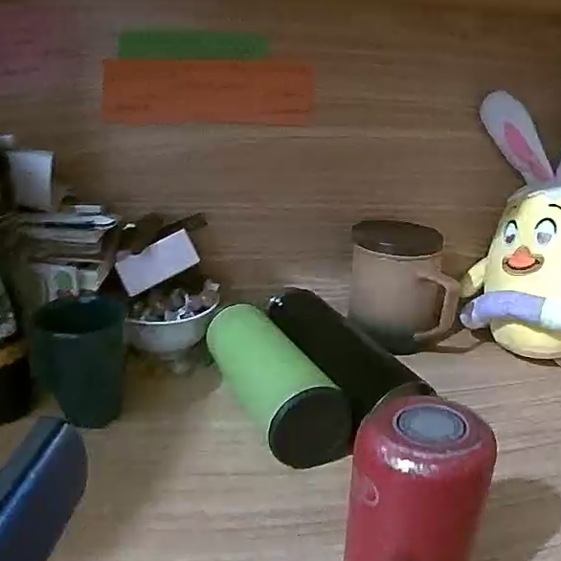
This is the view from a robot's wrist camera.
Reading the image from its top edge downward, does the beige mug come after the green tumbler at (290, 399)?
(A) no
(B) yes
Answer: (A)
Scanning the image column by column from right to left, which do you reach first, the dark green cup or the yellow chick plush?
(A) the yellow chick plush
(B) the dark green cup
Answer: (A)
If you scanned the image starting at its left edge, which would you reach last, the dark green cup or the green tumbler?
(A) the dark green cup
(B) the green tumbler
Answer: (B)
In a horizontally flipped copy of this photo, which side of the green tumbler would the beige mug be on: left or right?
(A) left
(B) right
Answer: (A)
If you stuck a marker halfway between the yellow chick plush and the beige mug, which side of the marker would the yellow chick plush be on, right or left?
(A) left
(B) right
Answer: (B)
